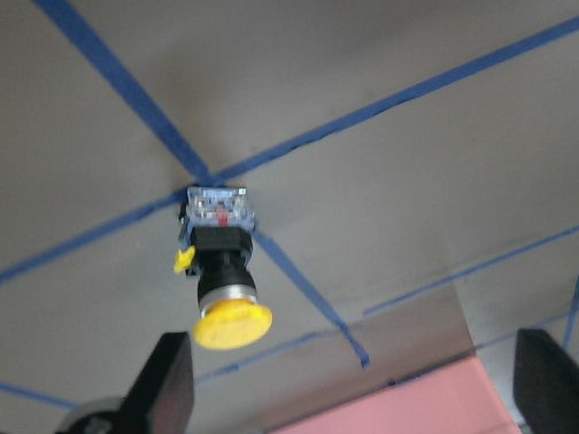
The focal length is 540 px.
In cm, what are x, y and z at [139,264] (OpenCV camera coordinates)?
(-9.1, 2.9, 33.3)

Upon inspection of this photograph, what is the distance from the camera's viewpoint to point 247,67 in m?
0.23

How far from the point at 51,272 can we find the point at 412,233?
23.8cm

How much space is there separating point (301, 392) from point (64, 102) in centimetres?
46.2

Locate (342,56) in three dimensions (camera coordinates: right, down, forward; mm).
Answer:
(24, -72, 240)

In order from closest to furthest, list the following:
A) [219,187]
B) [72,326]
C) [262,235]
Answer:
[219,187], [262,235], [72,326]

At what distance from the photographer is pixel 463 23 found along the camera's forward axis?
0.788 ft

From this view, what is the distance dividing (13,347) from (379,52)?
0.31m

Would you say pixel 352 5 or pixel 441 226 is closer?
pixel 352 5

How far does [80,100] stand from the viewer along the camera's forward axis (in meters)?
0.23

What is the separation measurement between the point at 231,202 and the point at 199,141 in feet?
0.16

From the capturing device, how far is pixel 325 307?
449 mm

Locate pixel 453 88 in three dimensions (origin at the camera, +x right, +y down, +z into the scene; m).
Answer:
(0.085, -0.066, 0.274)

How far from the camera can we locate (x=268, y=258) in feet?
1.20

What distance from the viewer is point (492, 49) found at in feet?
0.85

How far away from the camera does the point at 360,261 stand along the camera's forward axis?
398 mm

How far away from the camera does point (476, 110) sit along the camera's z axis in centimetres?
29.2

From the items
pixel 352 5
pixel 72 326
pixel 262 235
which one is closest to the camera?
pixel 352 5

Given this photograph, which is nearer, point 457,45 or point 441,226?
point 457,45

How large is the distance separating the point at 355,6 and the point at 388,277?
0.26m

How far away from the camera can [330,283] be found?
1.365 feet

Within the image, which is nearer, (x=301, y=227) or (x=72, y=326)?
(x=301, y=227)

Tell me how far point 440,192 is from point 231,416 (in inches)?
15.27
